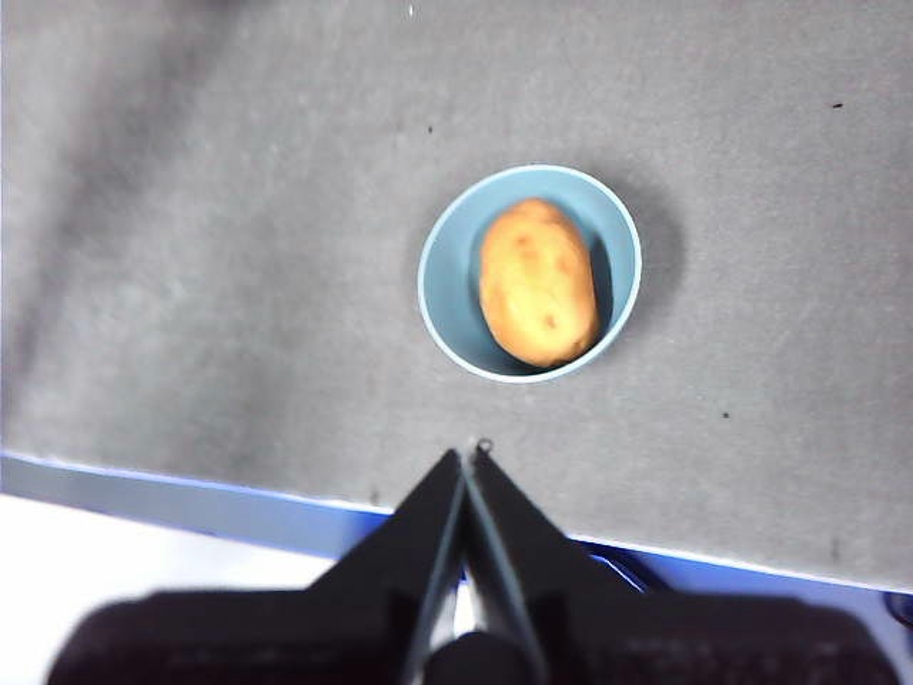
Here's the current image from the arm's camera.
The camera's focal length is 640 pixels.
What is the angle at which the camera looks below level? roughly 66°
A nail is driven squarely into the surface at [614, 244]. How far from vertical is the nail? roughly 68°
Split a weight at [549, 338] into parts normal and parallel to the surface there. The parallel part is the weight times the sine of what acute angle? roughly 39°
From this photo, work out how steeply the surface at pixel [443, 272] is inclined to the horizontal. roughly 66°
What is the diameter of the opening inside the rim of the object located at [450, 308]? roughly 4.5 inches
